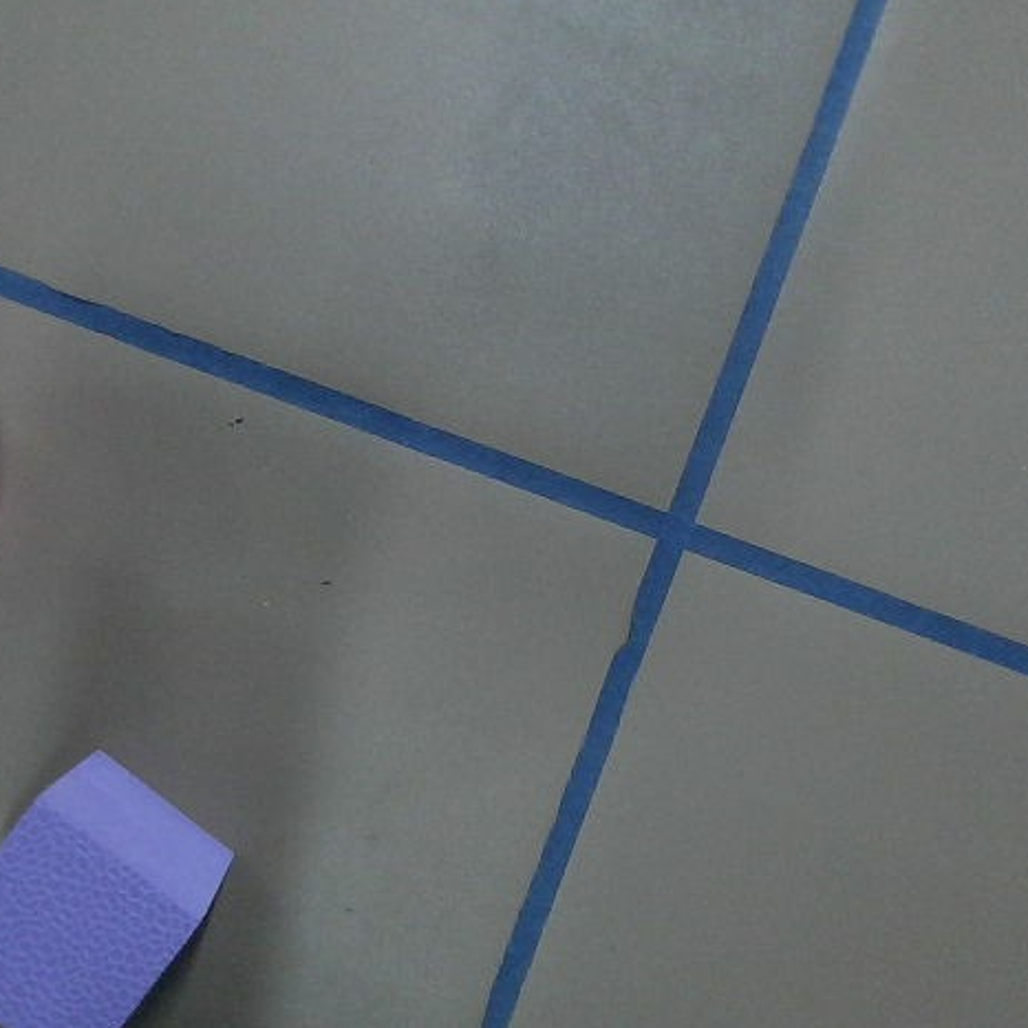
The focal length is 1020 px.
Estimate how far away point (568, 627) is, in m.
0.35
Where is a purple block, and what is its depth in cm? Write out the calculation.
Position in the image: (104, 879)
Opposite edges: (0, 848), (159, 972)
Size in the image = √((159 - 0)² + (972 - 848)²) = 202 px
True size ≈ 5.8 cm
Distance from the camera = focal length × true size / size in the image = 1020 × 5.8 / 202 = 29.3 cm
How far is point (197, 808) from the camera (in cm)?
35.2
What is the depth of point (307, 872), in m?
0.35
